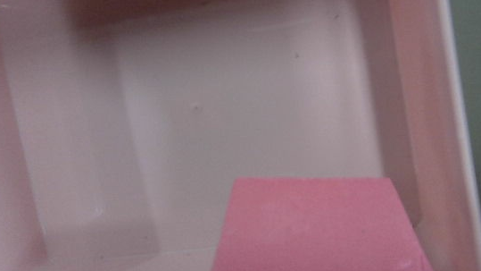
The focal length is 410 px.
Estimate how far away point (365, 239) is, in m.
0.124
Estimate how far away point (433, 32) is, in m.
0.203
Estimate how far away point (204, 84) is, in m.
0.308
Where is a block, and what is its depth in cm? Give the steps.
Location: (320, 241)
Endpoints: (219, 242), (418, 242)
Apparent size = 418 − 219 = 199 px
True size ≈ 6.0 cm
Depth = focal length × true size ÷ apparent size = 410 × 6.0 ÷ 199 = 12.4 cm
